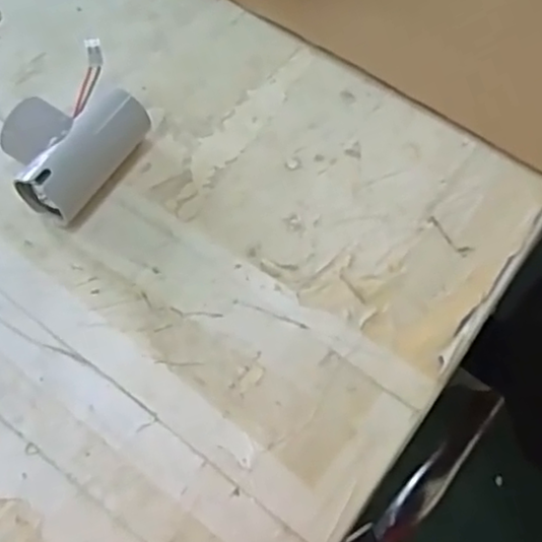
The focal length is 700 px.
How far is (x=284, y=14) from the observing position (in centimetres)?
44.6

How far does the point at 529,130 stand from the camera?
0.423 m

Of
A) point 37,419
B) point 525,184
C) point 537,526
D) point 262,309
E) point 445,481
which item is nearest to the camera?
point 37,419

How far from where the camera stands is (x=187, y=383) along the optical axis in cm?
33.6

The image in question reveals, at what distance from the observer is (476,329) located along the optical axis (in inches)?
14.44

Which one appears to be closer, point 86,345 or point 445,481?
point 86,345

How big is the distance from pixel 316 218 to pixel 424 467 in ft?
2.267

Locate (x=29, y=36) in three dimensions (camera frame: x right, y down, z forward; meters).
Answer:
(-0.148, -0.145, 0.420)

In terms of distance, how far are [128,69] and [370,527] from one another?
770 millimetres

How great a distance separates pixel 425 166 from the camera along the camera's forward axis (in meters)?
0.405

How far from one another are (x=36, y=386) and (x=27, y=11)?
9.47 inches

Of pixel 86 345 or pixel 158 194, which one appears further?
pixel 158 194

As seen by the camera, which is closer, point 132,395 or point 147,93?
point 132,395

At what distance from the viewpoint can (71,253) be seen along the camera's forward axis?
0.361m

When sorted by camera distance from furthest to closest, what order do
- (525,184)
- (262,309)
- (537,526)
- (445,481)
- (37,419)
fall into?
1. (537,526)
2. (445,481)
3. (525,184)
4. (262,309)
5. (37,419)

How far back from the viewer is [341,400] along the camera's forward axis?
34.4cm

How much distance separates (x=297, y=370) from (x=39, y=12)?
27.6cm

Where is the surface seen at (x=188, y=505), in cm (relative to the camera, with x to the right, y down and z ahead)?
(-3.7, 10.3, 31.4)

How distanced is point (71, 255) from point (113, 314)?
0.040m

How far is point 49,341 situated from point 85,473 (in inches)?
2.59

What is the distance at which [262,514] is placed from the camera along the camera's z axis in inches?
12.48

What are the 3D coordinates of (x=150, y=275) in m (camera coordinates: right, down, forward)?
(-0.062, 0.002, 0.360)

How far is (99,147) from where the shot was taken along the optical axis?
0.359 metres
